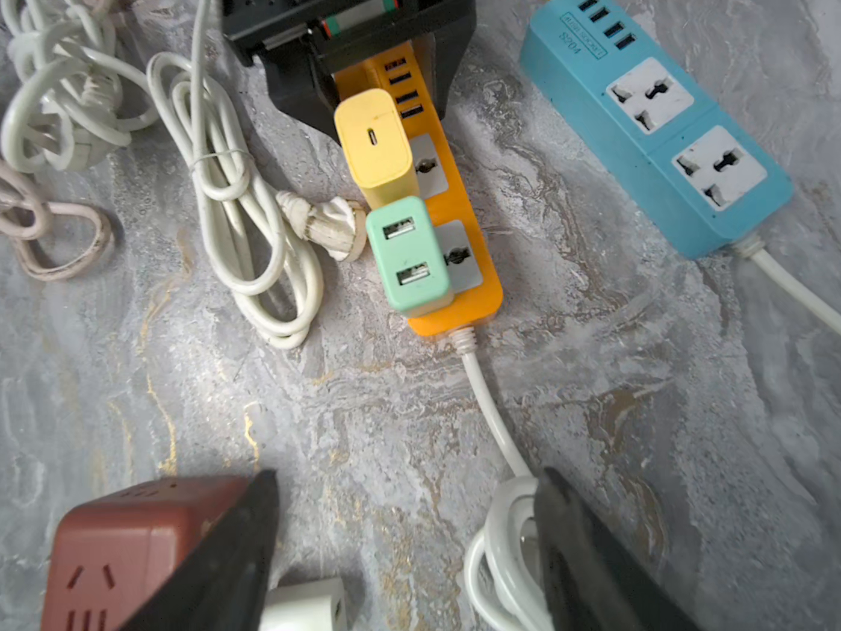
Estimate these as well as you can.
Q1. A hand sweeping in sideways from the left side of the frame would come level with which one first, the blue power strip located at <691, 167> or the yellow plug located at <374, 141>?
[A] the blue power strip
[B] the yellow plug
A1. B

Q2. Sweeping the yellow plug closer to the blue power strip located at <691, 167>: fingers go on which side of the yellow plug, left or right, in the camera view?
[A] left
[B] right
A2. A

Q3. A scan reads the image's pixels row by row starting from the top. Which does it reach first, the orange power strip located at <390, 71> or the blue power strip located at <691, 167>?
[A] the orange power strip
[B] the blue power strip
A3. A

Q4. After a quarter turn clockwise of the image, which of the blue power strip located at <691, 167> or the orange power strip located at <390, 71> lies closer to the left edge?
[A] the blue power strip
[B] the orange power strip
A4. A

